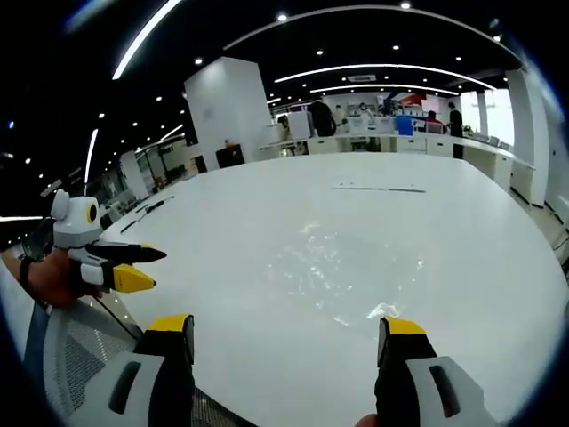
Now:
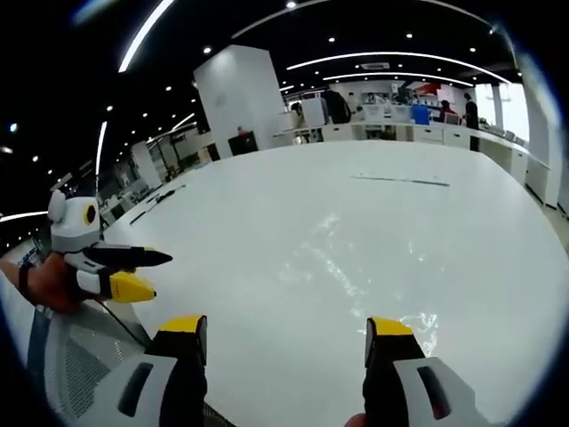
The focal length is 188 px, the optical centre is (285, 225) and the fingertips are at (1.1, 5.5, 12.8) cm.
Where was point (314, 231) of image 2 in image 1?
[299, 238]
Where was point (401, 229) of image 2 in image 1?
[383, 235]
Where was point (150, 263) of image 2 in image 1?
[146, 259]
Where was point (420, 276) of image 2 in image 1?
[402, 278]
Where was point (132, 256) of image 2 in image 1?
[130, 252]
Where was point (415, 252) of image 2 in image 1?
[398, 256]
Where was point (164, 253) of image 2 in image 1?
[159, 251]
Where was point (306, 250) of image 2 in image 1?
[292, 255]
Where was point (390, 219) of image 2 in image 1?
[372, 225]
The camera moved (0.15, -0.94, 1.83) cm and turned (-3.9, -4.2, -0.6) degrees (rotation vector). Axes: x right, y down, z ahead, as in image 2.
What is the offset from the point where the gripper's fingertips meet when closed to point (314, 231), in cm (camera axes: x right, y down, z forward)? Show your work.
Match in image 1: (299, 238)
Lens distortion: small
Without the rotation = (299, 238) rotated by (3.9, 4.2, 0.6) degrees = (313, 225)
Disparity in y = 225 - 231 = -6 px, too small to triangulate
Depth by eye: about 33.4 cm
Right of the camera = (x - centre x) * depth / focal length = (314 - 285) * 33.4 / 188 = 5.2 cm
Down from the camera = (y - centre y) * depth / focal length = (231 - 225) * 33.4 / 188 = 1.1 cm
From the fingertips = (right, down, depth) - fingertips = (5.2, 1.1, 33.4) - (1.1, 5.5, 12.8) = (4.1, -4.4, 20.6) cm
Between the fingers? no
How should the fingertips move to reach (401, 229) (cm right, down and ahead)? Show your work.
Match in image 1: (383, 235)
Lens distortion: too large to triangulate
Depth by eye: about 27.6 cm
Right of the camera: about 19.8 cm
Down from the camera: about 0.7 cm
From the fingertips = (right, down, depth) - fingertips = (19.8, 0.7, 27.6) - (1.1, 5.5, 12.8) = (18.7, -4.8, 14.8) cm
Between the fingers? no
